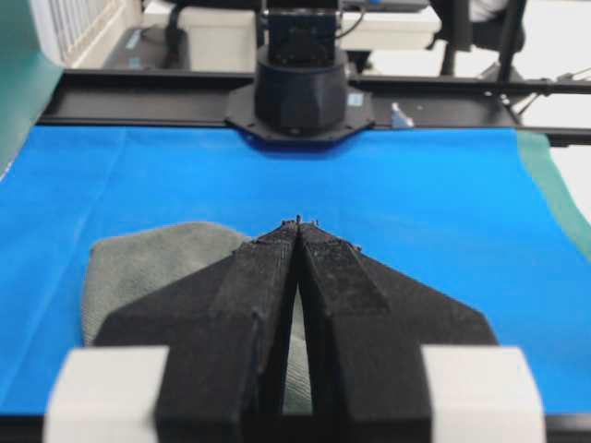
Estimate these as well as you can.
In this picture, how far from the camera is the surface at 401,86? 0.793 m
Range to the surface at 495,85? 0.789 m
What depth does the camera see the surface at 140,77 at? 0.785 m
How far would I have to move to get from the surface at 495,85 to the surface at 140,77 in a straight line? 0.476 m
